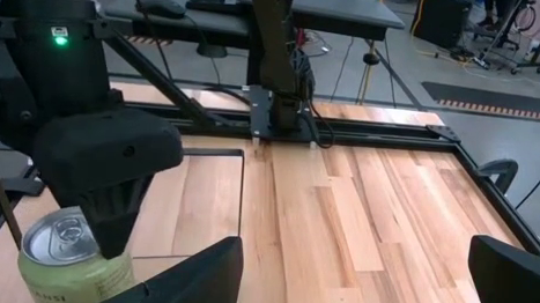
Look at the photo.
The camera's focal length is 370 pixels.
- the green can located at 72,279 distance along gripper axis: 11.4cm
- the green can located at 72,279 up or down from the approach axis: down
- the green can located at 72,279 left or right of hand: left
